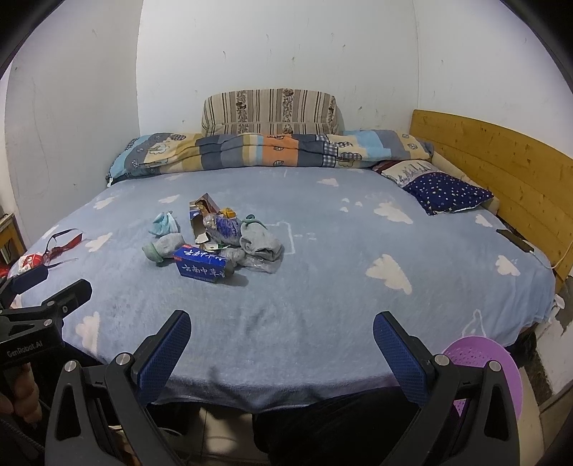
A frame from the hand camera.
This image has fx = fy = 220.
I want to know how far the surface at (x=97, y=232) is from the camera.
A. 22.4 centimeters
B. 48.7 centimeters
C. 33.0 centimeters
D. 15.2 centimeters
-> B. 48.7 centimeters
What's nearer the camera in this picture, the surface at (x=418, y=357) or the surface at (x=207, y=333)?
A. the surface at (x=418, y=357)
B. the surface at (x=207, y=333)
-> A. the surface at (x=418, y=357)
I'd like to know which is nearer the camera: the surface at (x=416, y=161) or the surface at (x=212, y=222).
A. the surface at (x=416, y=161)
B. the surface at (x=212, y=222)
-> B. the surface at (x=212, y=222)
